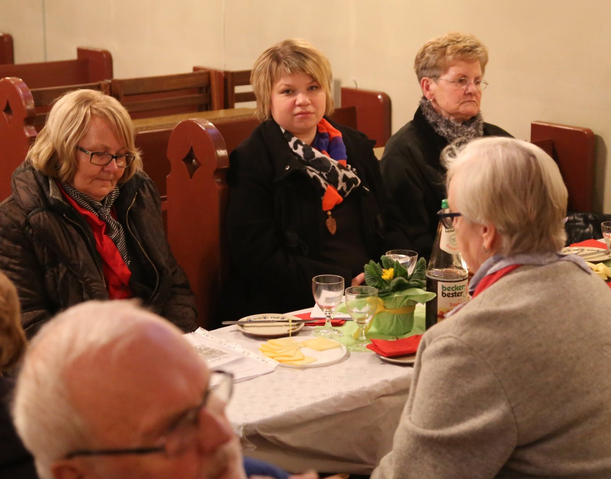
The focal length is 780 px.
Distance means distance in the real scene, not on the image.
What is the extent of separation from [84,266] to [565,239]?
60.1 inches

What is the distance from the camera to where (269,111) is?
10.2ft

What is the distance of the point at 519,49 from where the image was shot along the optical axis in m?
4.19

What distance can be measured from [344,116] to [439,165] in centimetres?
148

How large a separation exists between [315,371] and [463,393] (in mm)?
572

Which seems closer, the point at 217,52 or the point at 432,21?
the point at 432,21

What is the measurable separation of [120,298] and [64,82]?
4.45 meters

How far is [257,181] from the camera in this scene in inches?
115

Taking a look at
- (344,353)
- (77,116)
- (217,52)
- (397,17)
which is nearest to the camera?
(344,353)

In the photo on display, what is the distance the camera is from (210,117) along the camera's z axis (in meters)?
4.69

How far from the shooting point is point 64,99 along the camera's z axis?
8.52 ft

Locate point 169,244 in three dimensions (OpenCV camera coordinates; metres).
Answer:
(-0.56, 0.02, 3.24)

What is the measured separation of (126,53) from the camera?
705cm

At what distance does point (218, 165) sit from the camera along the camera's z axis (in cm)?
292

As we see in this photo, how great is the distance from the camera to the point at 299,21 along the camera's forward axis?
215 inches

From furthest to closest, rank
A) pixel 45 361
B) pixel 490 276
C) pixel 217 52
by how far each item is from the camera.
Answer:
pixel 217 52, pixel 490 276, pixel 45 361

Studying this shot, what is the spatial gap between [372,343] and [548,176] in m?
0.72

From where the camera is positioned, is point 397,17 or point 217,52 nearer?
point 397,17

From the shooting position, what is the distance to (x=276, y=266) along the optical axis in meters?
2.90

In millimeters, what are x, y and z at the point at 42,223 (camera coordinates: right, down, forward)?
(-824, -49, 2447)

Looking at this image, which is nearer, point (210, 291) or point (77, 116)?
point (77, 116)

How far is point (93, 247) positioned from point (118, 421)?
67.9 inches

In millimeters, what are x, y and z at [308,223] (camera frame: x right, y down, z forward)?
(11, -60, 2973)
